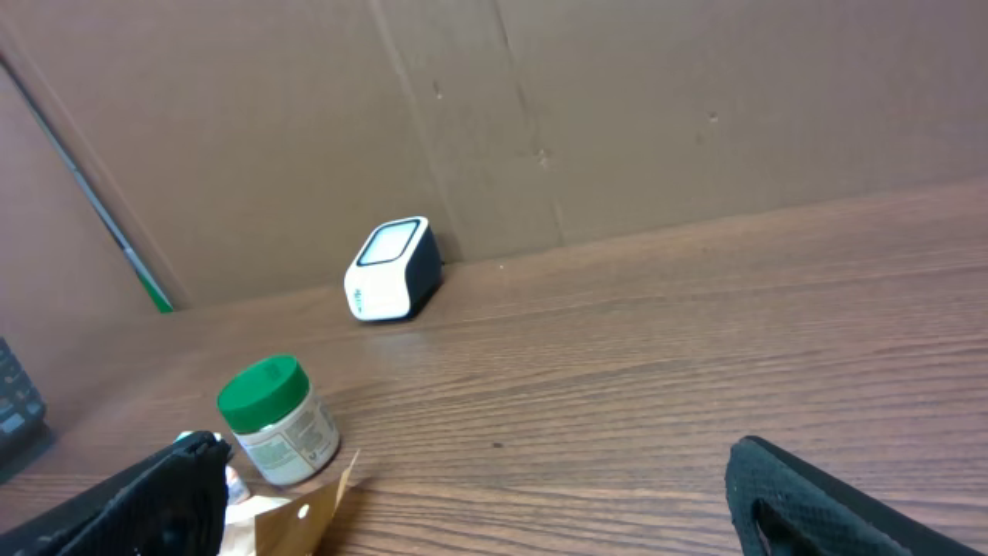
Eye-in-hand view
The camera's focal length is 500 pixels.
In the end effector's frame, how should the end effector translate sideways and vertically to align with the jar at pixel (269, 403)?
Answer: left by 16.3 cm; down by 16.6 cm
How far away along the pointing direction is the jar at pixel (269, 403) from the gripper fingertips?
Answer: approximately 22.1 cm
